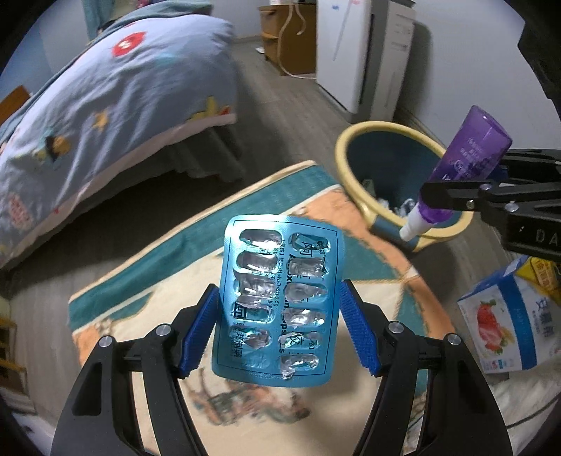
[INFO] nearest pick (the spot at (136,242), the emptied blue blister pack near (277,302)): emptied blue blister pack near (277,302)
[INFO] Euclidean distance the emptied blue blister pack near (277,302) to the rug near (147,281) (centimeters): 23.2
[INFO] the rug near (147,281) camera distance (centimeters): 25.0
[INFO] estimated 3D distance, the spot at (177,232) to the spot at (193,218) (centimeters): 3.1
[INFO] distance from camera to the spot at (247,400) (centimeters): 18.3
[INFO] depth to the spot at (293,156) (centimeters): 68.7
[INFO] camera depth of the spot at (166,142) (centimeters): 33.8
